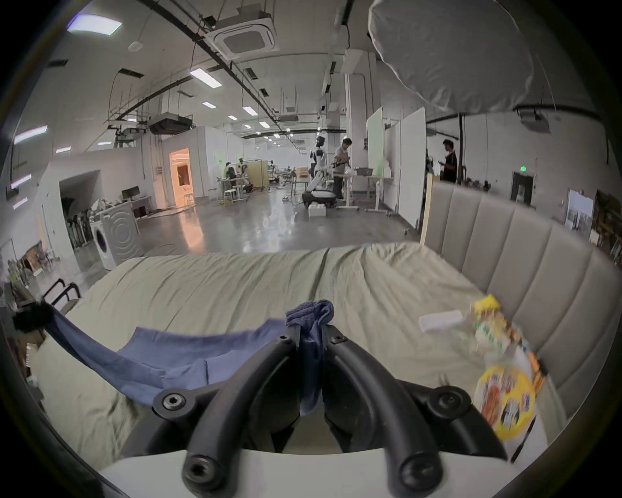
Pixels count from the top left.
How far is the spot at (188, 351) located from the spot at (395, 234) (m)? Digits only.

2.57

Checking: how far is the spot at (386, 207) from the spot at (229, 289) (m)? Digits only.

3.76

As seen in the photo, which lies farther from the camera: the spot at (386, 207) or the spot at (188, 351)?

spot at (386, 207)

depth check: the spot at (419, 192) beyond the spot at (229, 289)?

Yes.

Of the spot at (184, 183) and the spot at (213, 218), which has the smaller depth?

spot at (213, 218)

